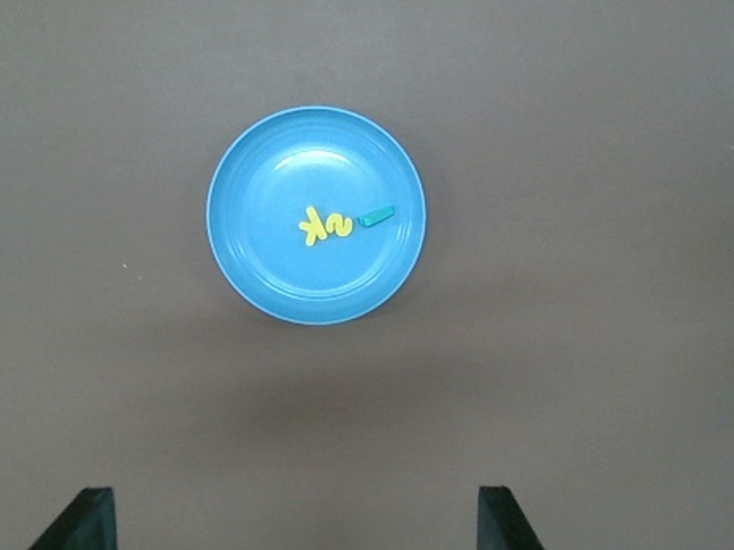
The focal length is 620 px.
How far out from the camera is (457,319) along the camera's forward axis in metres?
0.601

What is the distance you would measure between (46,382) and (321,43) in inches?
16.50

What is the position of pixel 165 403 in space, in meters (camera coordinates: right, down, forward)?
(-0.200, 0.127, 0.600)

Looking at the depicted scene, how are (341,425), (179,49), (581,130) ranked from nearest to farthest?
(179,49), (581,130), (341,425)

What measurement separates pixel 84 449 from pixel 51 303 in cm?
15.2

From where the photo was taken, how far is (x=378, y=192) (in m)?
0.567

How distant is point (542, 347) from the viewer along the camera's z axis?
0.612 m

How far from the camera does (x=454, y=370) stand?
24.03 inches

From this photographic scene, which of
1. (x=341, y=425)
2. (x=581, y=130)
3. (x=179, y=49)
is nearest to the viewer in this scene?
(x=179, y=49)

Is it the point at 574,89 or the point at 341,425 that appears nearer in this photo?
the point at 574,89

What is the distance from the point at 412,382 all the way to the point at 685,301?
0.910 feet

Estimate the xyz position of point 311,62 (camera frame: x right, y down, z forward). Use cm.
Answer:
(-5.0, -19.2, 54.9)

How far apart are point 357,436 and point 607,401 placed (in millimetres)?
253

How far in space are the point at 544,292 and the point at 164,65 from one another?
0.413 meters

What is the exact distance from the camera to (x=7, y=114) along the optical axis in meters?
0.541

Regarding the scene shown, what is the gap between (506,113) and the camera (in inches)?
22.35

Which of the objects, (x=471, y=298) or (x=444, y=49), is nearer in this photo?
(x=444, y=49)

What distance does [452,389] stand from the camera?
2.014 feet

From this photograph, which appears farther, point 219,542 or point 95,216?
point 219,542

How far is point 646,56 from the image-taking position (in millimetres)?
565

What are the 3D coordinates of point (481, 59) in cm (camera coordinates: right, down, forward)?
(10.3, -19.5, 55.8)

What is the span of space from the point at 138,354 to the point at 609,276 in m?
0.462

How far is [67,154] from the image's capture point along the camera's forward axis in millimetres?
551
